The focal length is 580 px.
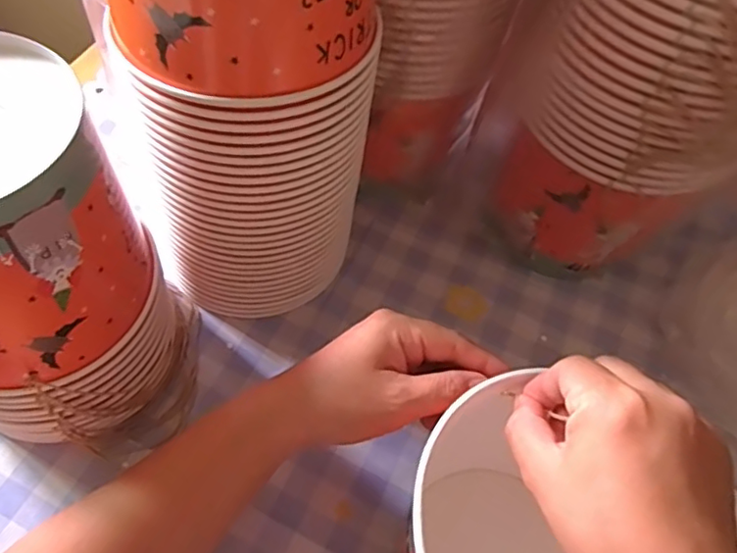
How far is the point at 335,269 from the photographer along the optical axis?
50.0 cm

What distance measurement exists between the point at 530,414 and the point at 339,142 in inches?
8.64

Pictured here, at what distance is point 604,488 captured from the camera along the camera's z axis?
240 millimetres

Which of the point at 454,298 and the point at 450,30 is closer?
the point at 450,30

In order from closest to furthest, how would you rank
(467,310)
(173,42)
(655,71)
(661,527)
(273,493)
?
(661,527) → (173,42) → (655,71) → (273,493) → (467,310)

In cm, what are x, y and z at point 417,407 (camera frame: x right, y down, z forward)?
(2.5, 7.0, 31.1)

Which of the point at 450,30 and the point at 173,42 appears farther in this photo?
the point at 450,30

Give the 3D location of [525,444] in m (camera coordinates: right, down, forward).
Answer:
(0.073, 0.080, 0.283)

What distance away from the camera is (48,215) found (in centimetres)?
25.1

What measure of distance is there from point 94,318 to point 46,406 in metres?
0.074

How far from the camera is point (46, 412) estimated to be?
1.112 feet

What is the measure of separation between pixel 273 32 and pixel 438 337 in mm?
189

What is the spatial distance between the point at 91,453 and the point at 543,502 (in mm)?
299

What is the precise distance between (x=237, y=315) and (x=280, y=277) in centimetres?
4.7

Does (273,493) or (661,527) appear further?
(273,493)

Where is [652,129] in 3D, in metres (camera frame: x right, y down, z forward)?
(0.173, -0.090, 0.380)

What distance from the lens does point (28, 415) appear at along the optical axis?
0.337 meters

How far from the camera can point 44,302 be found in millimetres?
277

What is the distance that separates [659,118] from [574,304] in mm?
199

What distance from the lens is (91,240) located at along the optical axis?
0.286 metres

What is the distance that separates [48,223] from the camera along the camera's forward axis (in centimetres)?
25.3

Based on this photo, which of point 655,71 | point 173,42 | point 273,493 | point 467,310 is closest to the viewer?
point 173,42

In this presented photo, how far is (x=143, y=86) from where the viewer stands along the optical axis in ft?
1.010
